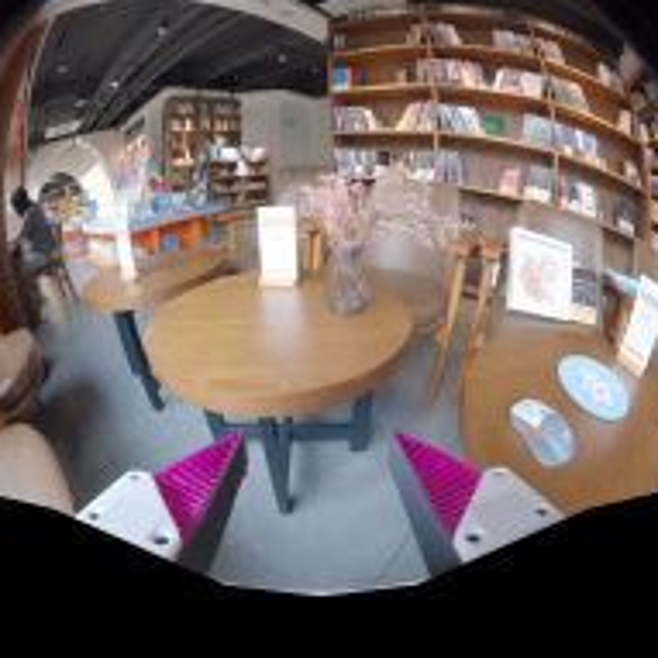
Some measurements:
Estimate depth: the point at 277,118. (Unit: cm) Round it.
500

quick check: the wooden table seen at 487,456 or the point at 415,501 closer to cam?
point at 415,501

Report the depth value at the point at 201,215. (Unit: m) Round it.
2.61

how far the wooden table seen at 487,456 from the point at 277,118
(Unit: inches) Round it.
259

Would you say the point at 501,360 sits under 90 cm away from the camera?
Yes

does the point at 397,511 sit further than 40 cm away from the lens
Yes

